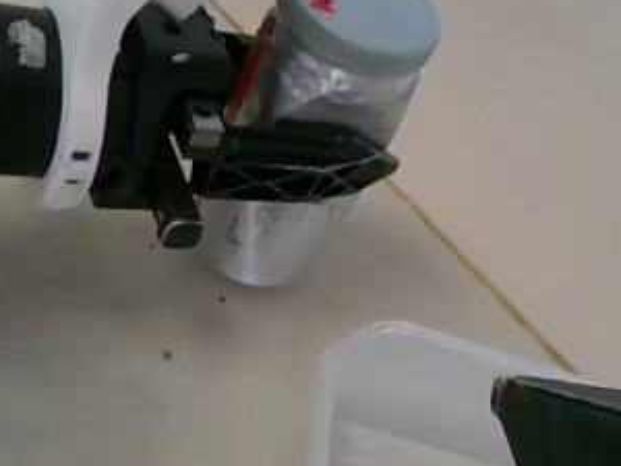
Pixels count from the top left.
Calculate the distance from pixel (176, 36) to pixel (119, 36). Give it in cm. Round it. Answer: 2
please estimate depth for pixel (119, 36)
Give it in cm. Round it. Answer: 21
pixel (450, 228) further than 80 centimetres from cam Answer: No.
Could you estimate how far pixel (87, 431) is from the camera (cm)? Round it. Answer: 24
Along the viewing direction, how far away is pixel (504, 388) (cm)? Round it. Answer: 11
